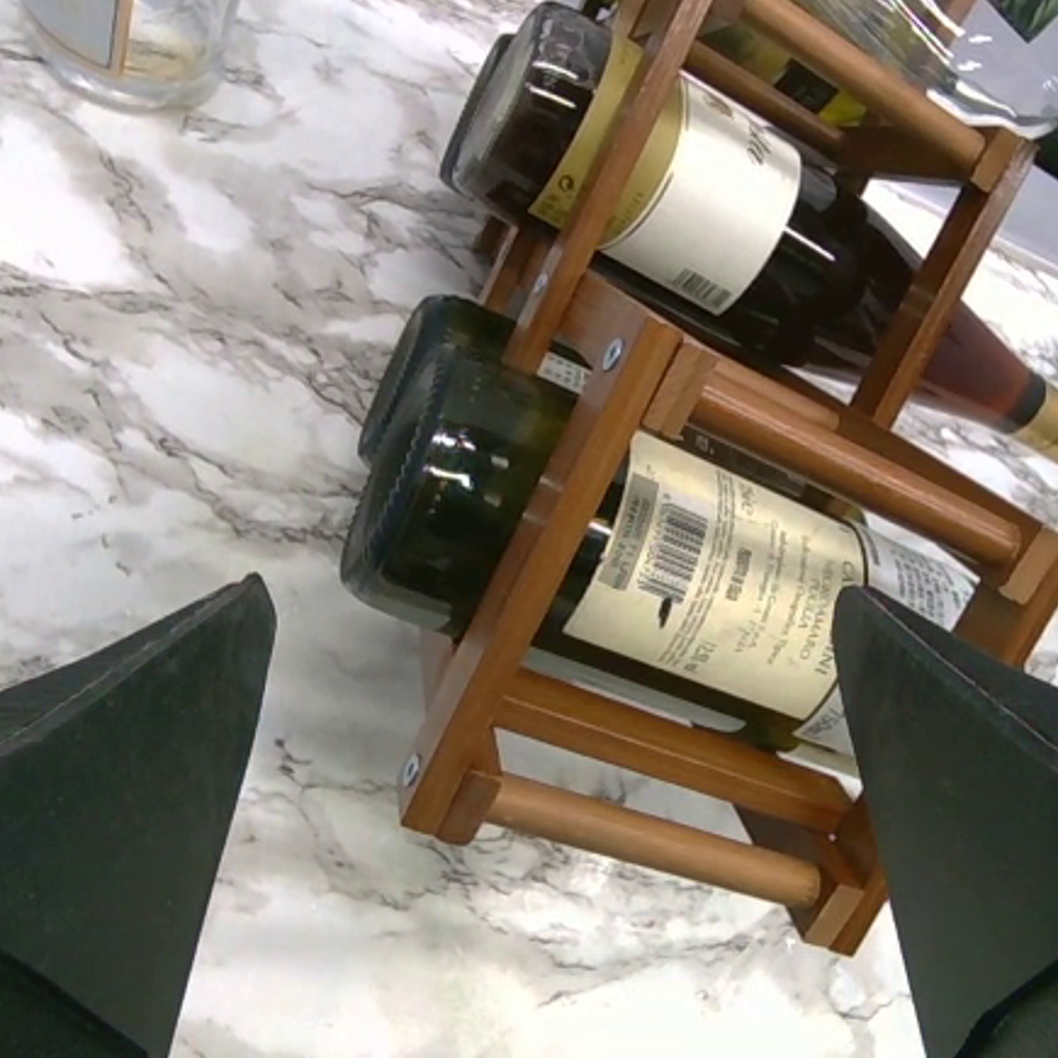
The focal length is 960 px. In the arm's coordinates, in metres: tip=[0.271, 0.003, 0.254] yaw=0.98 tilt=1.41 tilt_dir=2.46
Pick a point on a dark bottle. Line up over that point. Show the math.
Dark bottle: pixel (465, 499)
Where the gripper would land: (260, 836)
Offset right in the image ≈ 0.008 m
Offset up in the image ≈ 0.053 m
Image right, in the arm's axes = (cos(yaw), sin(yaw)) = (cos(0.98), sin(0.98)) = (0.557, 0.830)
Image up, in the arm's axes = (-sin(yaw), cos(yaw)) = (-0.830, 0.557)
Move = offset right * image right + offset up * image up = 0.008 * (0.557, 0.830) + 0.053 * (-0.830, 0.557) = (-0.040, 0.036) m
New position = tip + move = (0.271, 0.003) + (-0.040, 0.036) = (0.231, 0.039) m
Distance to move = sqrt((-0.040)^2 + 0.036^2) = 0.054 m
Lined up already (within 0.02 m)? 0.054 >= 0.02, so no
